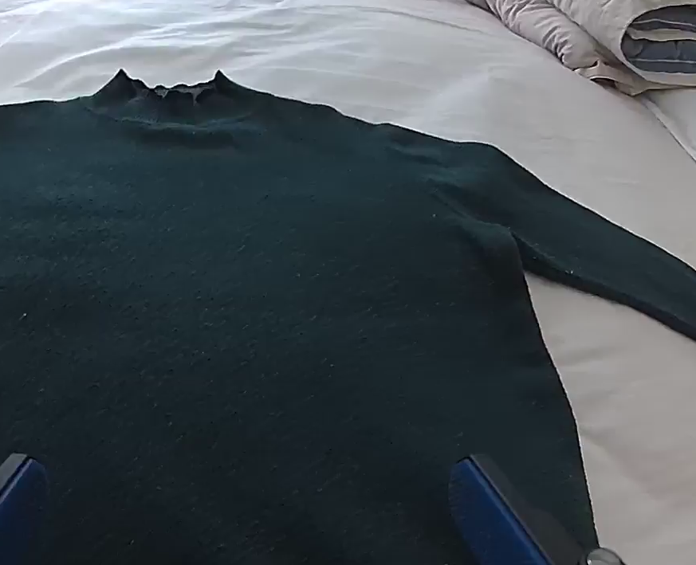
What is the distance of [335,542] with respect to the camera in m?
0.169

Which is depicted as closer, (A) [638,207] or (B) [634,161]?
(A) [638,207]

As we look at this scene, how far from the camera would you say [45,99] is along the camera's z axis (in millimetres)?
391

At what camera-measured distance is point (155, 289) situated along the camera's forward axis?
238 mm

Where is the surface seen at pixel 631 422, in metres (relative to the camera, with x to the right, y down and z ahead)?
(0.183, 0.081, 0.262)

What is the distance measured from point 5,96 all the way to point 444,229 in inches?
17.34

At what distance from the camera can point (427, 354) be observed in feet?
0.826

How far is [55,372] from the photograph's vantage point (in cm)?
18.7

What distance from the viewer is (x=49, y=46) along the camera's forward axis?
19.30 inches

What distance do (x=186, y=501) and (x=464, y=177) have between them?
31.2 centimetres

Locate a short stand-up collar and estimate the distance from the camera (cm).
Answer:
(166, 111), 38.4 cm

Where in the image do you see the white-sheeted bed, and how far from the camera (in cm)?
[326,25], 67.2 cm

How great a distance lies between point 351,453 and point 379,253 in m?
0.135

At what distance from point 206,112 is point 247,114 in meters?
0.036

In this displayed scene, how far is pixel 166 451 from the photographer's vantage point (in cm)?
17.9

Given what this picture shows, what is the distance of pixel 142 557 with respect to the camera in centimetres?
14.6

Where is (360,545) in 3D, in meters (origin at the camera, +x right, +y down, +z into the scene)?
(0.009, 0.101, 0.170)

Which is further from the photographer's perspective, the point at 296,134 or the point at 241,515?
the point at 296,134

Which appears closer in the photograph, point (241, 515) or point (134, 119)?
point (241, 515)
